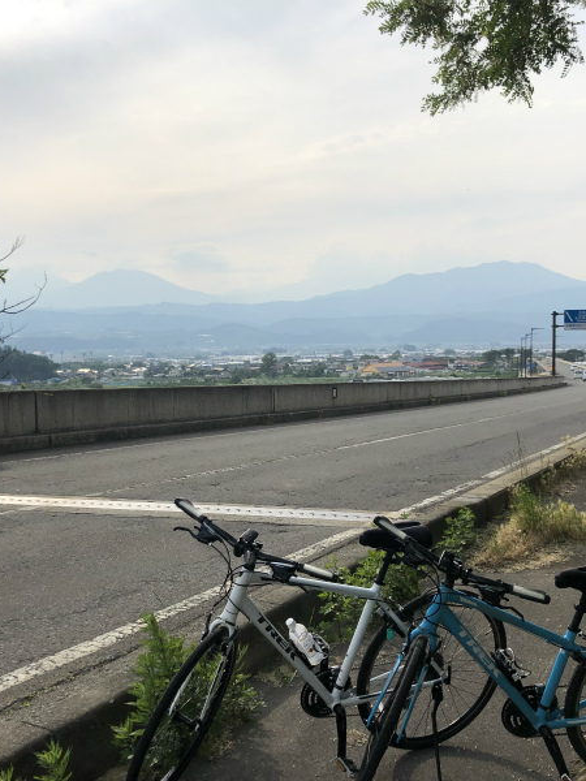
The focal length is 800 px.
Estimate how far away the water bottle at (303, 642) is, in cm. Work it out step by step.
Opposite edges: (287, 619), (322, 661)
True span ≈ 21.8 cm
Span in the image = √((322 − 287)² + (661 − 619)²) = 55 px
Distance = focal length × true span / span in the image = 800 × 21.8 / 55 = 317.1 cm
